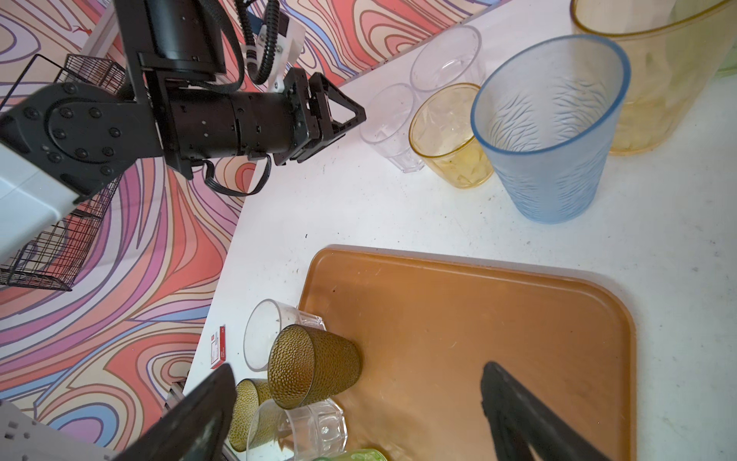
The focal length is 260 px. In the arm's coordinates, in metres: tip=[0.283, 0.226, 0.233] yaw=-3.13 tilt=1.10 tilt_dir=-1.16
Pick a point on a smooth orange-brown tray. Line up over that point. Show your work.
Smooth orange-brown tray: pixel (431, 317)
Going straight down, the gripper lands at: (490, 376)
Gap right in the picture ≈ -0.050 m
Gap up in the picture ≈ 0.057 m
Picture right, in the arm's axes = (cos(yaw), sin(yaw)) = (cos(-3.13), sin(-3.13)) = (-1.000, -0.012)
Picture up, in the arm's axes = (-sin(yaw), cos(yaw)) = (0.012, -1.000)
Move = gap right · picture right + gap up · picture up = -0.050 · (-1.000, -0.012) + 0.057 · (0.012, -1.000) = (0.051, -0.056) m
Target = tip + move = (0.283, 0.226) + (0.051, -0.056) = (0.334, 0.170) m
Distance to move = √(0.051² + (-0.056)²) = 0.076 m
Lined up to begin with (within 0.02 m)? 0.076 ≥ 0.02, so no
